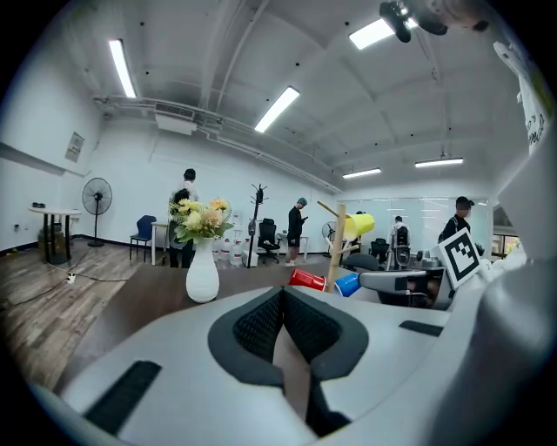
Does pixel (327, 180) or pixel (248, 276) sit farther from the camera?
pixel (327, 180)
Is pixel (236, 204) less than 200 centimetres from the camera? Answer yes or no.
no
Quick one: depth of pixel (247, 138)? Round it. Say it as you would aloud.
three hundred four centimetres
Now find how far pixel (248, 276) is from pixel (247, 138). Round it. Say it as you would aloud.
three hundred fifty-two centimetres
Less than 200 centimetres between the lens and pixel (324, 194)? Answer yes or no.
no
